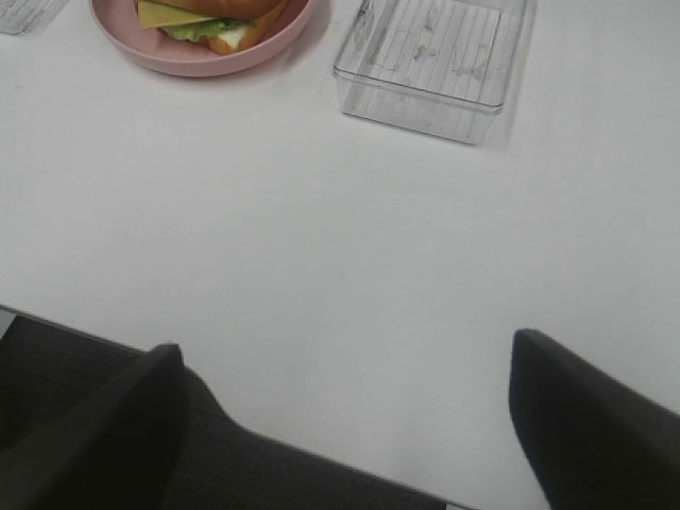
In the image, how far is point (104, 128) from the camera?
43.4 centimetres

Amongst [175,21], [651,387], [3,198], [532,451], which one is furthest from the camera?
[175,21]

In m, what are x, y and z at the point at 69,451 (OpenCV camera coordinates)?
(-0.038, 0.031, 0.076)

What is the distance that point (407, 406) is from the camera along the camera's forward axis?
12.84 inches

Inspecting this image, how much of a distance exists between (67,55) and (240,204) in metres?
0.23

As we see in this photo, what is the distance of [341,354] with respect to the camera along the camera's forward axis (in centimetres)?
34.2

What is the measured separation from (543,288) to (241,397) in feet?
0.70

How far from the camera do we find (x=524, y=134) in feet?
1.43

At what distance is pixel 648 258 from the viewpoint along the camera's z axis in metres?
0.38

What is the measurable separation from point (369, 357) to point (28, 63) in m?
0.39

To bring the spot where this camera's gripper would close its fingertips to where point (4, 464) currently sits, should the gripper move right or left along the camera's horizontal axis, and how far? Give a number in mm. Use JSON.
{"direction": "left", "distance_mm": 46}

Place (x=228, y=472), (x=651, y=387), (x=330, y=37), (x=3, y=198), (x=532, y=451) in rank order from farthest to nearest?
(x=330, y=37)
(x=3, y=198)
(x=651, y=387)
(x=228, y=472)
(x=532, y=451)

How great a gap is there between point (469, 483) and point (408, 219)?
0.18 metres

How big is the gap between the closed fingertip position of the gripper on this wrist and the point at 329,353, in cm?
22.7

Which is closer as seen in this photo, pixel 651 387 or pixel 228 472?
pixel 228 472

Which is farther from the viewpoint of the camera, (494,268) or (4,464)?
(494,268)

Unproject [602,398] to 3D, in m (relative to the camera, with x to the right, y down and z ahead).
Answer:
(0.043, 0.027, 0.087)

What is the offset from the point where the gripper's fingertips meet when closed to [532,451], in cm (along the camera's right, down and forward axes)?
(4.0, 1.3, -1.0)

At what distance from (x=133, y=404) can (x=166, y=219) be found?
0.32 metres

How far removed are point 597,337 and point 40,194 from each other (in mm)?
407

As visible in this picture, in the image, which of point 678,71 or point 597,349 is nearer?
point 597,349

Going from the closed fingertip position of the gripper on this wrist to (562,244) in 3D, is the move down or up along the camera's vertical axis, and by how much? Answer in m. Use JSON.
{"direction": "up", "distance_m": 0.024}

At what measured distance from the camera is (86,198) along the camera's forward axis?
401 millimetres

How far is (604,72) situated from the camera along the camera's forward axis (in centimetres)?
47.1

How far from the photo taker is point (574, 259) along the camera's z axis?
0.38 metres

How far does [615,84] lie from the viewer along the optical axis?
46.4cm

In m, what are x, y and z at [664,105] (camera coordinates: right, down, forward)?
(0.274, -0.109, 0.452)
